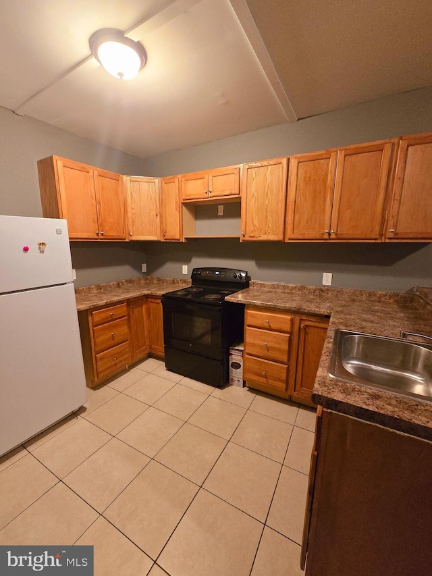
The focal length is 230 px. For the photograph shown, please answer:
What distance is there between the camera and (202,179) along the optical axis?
2.48 meters

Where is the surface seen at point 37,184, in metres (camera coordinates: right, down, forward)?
(-1.73, -1.00, 2.21)

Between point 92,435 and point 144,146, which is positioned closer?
point 92,435

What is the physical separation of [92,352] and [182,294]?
1051 millimetres

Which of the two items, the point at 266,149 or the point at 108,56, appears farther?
the point at 266,149

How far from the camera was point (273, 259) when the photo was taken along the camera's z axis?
2.51 m

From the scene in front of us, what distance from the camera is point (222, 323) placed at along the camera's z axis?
221cm

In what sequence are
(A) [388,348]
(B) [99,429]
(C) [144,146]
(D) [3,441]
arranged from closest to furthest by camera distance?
(A) [388,348] < (D) [3,441] < (B) [99,429] < (C) [144,146]

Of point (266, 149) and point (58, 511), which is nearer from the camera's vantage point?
point (58, 511)

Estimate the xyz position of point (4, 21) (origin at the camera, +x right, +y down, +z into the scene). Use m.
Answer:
(-1.11, -1.39, 1.20)

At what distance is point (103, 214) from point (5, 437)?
205 centimetres

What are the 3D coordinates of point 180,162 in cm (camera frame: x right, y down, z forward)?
(-46, -162, 294)

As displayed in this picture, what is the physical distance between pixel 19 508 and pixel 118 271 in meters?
2.30

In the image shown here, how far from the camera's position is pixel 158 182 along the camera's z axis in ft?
9.09

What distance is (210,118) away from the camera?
86.3 inches

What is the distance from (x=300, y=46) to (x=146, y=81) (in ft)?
3.46

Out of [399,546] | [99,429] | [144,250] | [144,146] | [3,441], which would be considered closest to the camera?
[399,546]

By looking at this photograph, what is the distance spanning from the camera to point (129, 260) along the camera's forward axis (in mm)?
3199

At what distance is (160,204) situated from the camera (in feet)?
9.19

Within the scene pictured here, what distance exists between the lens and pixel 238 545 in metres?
1.13

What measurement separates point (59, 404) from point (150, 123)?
2.68 metres

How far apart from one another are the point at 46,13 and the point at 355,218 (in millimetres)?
2271

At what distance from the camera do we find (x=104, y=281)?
9.46 ft
